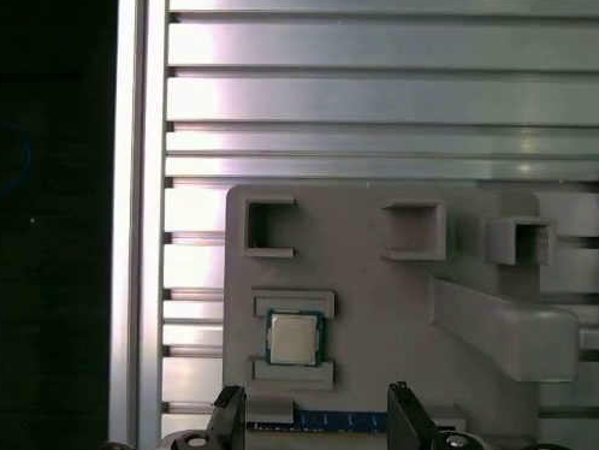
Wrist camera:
Operator: Depth check: which is nearer the camera, pixel <40, 35> or the cpu at pixel <292, 337>?
Robot: The cpu at pixel <292, 337>
Operator: In the actual world, the tray at pixel <362, 330> is how far from the cpu at pixel <292, 337>?
Robot: 5.0 cm
Operator: Distance, pixel <580, 390> to the thin blue strip at pixel <314, 420>?
Robot: 19.0 cm
Operator: Say the depth of pixel <81, 253>.
Robot: 118.8 cm
Operator: How much is the distance from pixel <21, 443> to pixel <31, 397>?
Robot: 11.6 cm
Operator: Looking at this photo, would you say pixel <170, 54> is nearer to the camera than pixel <31, 397>? (Y/N)
Robot: Y
Operator: Assess if the tray at pixel <362, 330> is at a larger distance from the camera than pixel <21, 443>. (Y/N)
Robot: N
